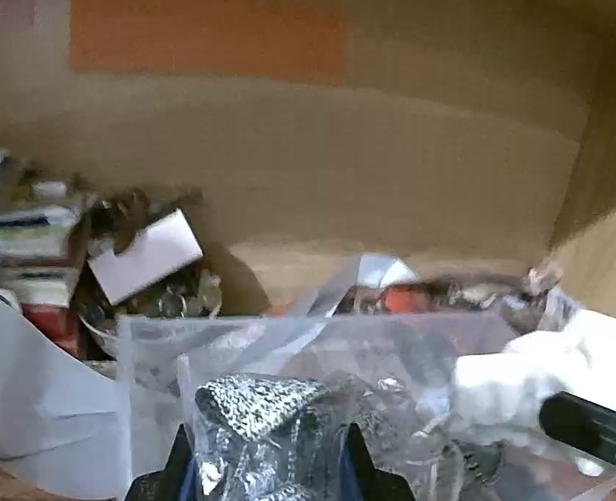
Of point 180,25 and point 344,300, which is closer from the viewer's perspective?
point 180,25

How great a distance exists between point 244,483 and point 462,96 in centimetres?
38.8

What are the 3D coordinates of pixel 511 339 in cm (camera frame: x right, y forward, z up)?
(14.4, 28.8, -5.7)

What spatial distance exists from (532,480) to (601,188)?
0.34 metres

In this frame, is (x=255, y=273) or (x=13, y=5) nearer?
(x=13, y=5)

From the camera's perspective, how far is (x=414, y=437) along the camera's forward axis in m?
0.14

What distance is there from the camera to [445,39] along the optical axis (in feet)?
1.17

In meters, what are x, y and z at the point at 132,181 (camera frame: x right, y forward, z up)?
(-0.135, 0.330, 0.057)

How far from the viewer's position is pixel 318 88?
0.35 metres

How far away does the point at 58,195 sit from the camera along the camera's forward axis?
0.26 metres

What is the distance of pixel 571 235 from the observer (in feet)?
1.57

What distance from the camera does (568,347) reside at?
161 mm

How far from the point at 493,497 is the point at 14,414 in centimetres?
29.9

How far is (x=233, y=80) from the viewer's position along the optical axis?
0.32 meters

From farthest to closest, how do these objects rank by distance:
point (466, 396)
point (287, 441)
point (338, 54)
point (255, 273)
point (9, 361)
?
1. point (255, 273)
2. point (338, 54)
3. point (9, 361)
4. point (466, 396)
5. point (287, 441)

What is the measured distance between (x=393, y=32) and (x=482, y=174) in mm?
177

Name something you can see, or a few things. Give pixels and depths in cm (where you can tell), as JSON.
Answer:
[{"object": "black-and-white patterned cloth", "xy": [264, 437], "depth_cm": 10.2}, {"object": "clear plastic bag", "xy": [344, 357]}, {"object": "cardboard back wall", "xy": [417, 145], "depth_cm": 39.9}]

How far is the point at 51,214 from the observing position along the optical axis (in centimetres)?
22.7
